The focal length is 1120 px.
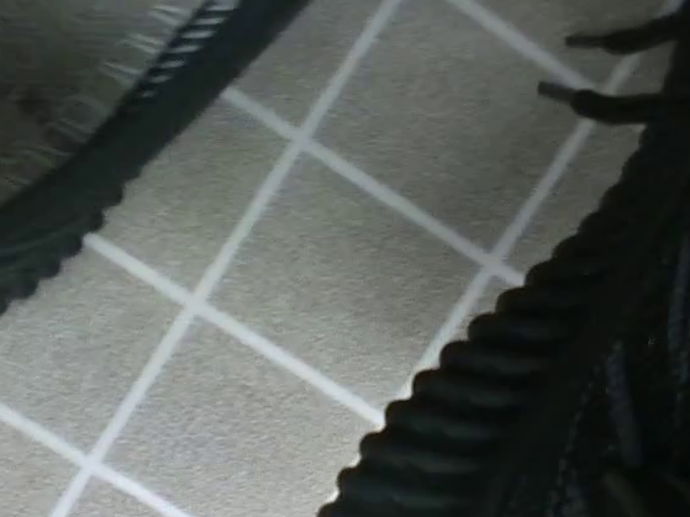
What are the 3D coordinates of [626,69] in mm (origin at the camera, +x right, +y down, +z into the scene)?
(57, -38, 238)

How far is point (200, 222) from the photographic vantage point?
22.8cm

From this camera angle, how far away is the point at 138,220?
226 millimetres

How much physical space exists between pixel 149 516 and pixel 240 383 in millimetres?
34

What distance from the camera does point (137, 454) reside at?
231 millimetres

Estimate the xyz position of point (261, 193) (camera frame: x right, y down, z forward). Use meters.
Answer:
(-0.017, -0.013, 0.229)

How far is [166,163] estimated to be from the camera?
0.741ft

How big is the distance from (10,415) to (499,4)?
0.429 ft

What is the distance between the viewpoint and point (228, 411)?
233 mm

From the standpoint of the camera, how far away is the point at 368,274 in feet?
0.77

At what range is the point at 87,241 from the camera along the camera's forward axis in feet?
0.74

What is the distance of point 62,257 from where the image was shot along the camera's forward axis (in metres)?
0.22

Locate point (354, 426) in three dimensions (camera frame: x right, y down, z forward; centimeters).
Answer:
(0.2, 3.6, 23.7)

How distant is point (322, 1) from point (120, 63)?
4.3 cm

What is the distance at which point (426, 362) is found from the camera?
0.781 feet

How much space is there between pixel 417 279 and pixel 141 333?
0.192 ft

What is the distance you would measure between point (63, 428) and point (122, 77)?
0.07 meters

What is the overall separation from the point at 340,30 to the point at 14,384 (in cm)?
9.9
